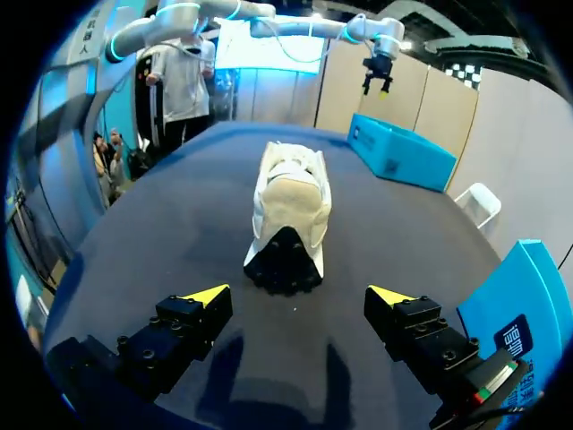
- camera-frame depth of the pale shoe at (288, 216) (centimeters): 15.6
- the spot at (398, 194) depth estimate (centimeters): 44.0
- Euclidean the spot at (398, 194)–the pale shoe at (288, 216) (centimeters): 39.5
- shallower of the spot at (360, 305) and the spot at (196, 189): spot at (360, 305)
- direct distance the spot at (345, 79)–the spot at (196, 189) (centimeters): 214.3
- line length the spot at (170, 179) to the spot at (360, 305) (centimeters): 44.6
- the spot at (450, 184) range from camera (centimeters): 208.3
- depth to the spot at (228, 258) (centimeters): 22.4
